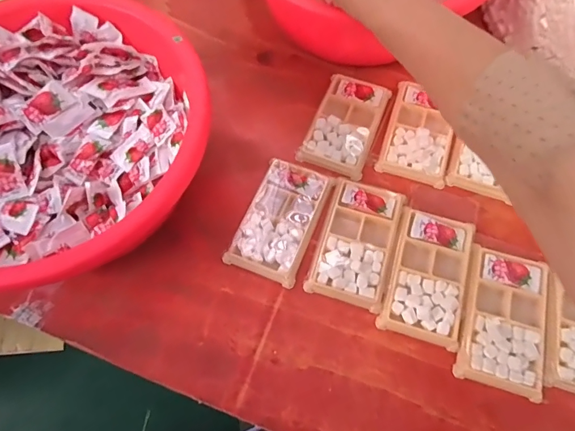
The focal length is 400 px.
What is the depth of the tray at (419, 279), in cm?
41.2
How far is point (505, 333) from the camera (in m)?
0.385
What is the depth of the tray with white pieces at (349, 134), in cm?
49.4
